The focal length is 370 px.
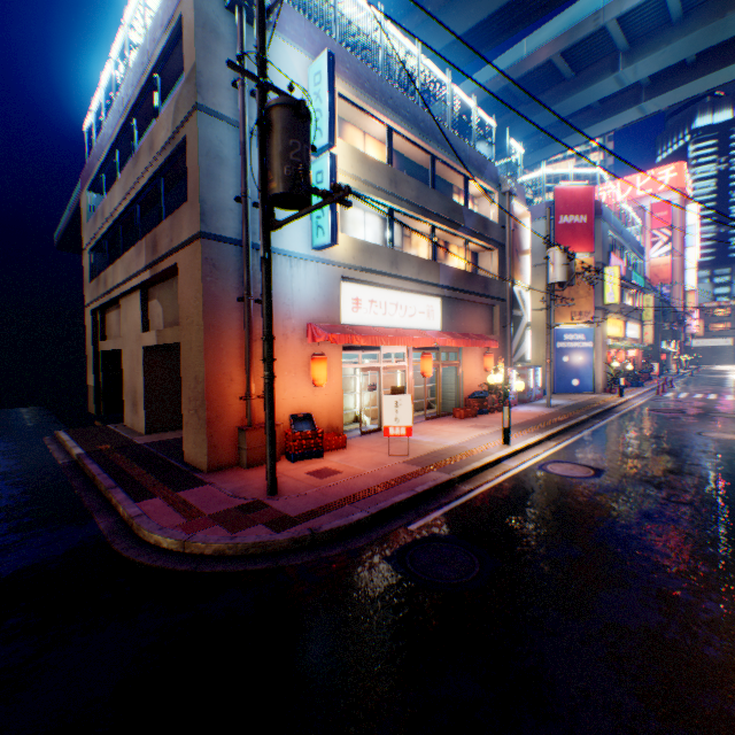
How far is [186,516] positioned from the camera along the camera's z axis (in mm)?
6445

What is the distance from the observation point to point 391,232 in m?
13.9

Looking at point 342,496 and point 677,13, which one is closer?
point 342,496

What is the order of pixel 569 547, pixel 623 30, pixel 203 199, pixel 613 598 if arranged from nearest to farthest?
pixel 613 598
pixel 569 547
pixel 203 199
pixel 623 30

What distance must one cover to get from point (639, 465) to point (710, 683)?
7.52 m

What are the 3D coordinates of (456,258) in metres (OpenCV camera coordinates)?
(4.54, -5.54, 18.75)

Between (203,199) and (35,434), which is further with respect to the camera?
(35,434)

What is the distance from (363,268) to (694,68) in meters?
34.6

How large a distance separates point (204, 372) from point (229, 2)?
29.7 ft

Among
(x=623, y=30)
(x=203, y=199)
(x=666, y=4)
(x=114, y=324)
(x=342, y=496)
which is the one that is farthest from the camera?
(x=623, y=30)

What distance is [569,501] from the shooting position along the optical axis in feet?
24.2

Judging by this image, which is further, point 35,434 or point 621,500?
point 35,434

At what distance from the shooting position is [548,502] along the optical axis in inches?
289

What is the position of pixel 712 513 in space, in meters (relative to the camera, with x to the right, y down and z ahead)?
(6.29, 2.67, 6.70)

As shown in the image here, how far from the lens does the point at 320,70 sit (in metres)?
10.5

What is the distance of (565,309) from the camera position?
2444cm

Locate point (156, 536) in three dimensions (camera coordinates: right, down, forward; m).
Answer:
(-3.36, 2.70, 5.85)

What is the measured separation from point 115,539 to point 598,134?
4535 cm

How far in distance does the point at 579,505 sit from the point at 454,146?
1588 cm

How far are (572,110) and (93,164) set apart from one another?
35.1 metres

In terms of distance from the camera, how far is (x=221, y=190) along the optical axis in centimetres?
911

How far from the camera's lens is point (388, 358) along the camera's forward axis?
15766mm

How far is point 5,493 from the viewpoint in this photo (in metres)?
8.35
